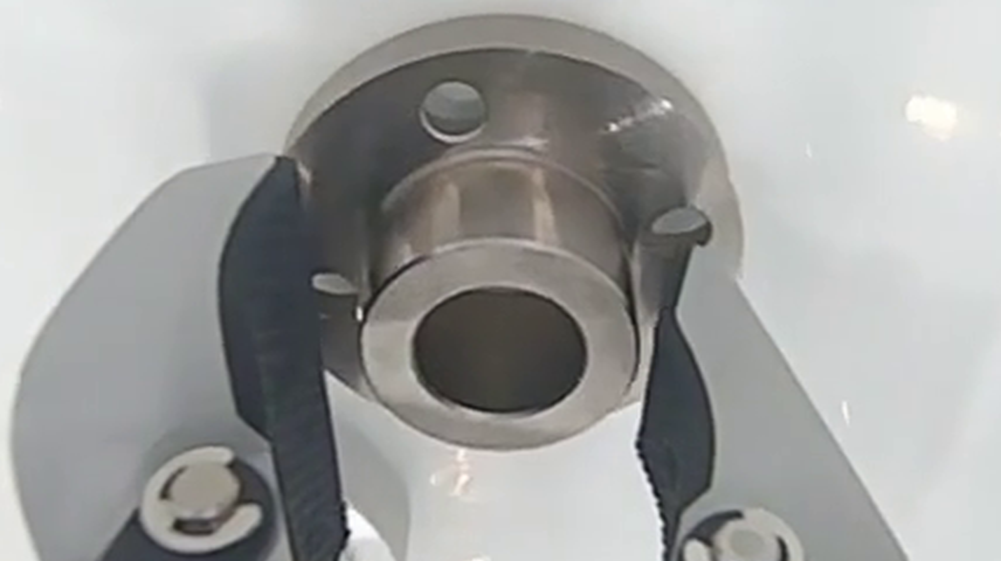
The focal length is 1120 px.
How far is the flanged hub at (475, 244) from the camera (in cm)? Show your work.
True size ~ 4.8 cm
Edge pixels: (385, 407), (594, 32)
Size in pixels = sqrt((594 - 385)**2 + (407 - 32)**2) = 429 px
Distance = focal length * true size / size in pixels = 1120 * 4.8 / 429 = 12.5 cm
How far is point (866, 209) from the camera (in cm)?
13.6
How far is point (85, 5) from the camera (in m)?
0.120
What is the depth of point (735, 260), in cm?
13.4
